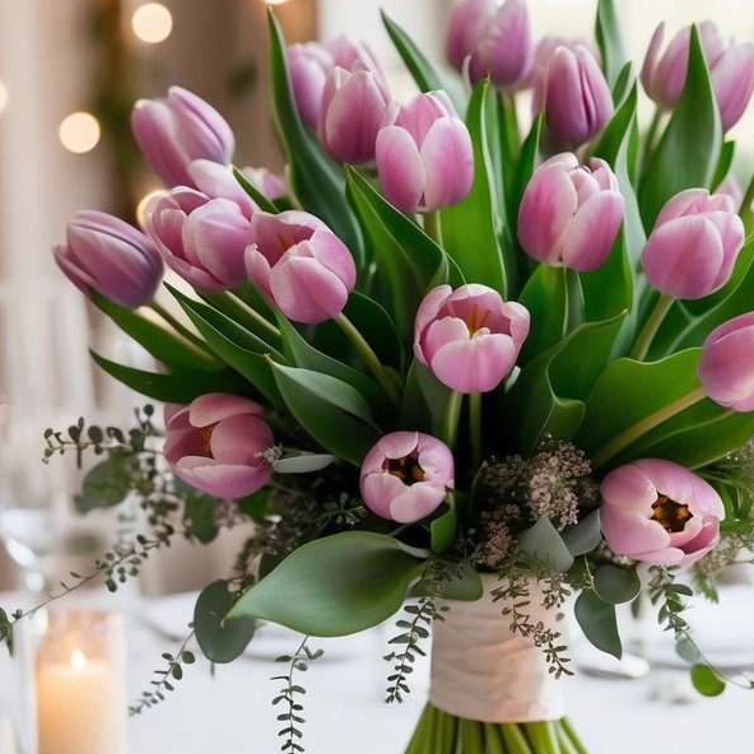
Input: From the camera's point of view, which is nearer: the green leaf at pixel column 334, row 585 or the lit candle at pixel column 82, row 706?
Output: The green leaf is in front.
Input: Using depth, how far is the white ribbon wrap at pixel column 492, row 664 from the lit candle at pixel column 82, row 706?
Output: Roughly 0.28 meters in a straight line.
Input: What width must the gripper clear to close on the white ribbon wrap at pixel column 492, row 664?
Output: Around 0.07 meters across.
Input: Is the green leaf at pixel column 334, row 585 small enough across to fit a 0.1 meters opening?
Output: Yes.
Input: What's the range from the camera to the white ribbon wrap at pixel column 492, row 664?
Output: Around 1.27 meters.
